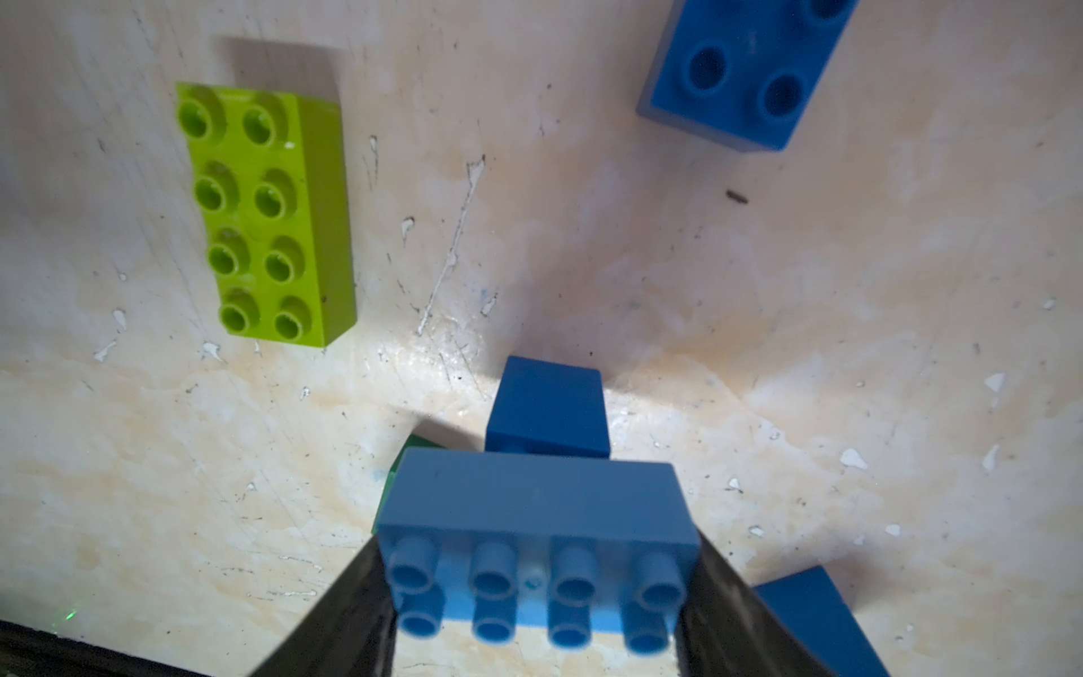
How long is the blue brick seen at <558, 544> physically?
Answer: approximately 64 millimeters
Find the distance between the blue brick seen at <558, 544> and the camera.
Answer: approximately 74 millimeters
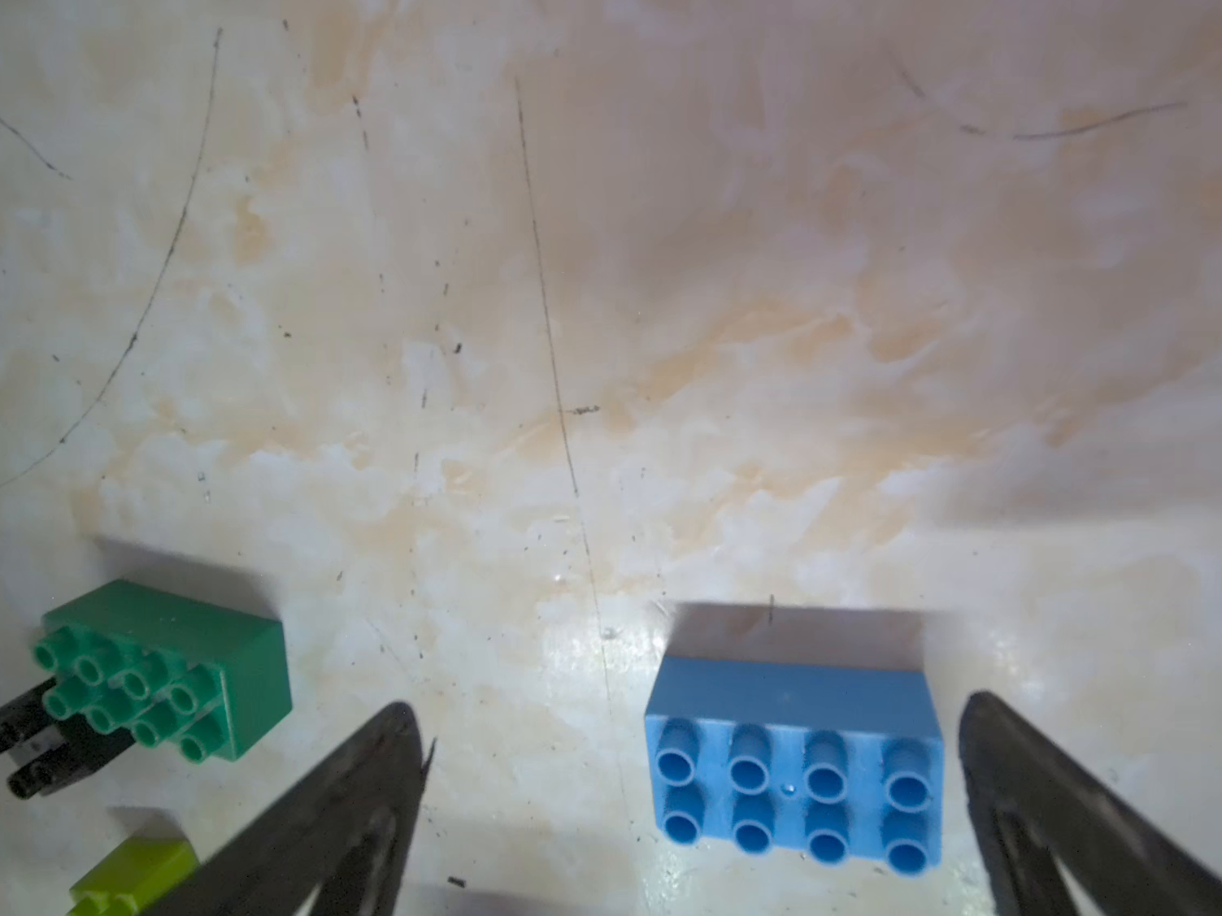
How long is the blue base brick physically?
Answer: approximately 61 millimeters
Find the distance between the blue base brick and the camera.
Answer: approximately 117 millimeters
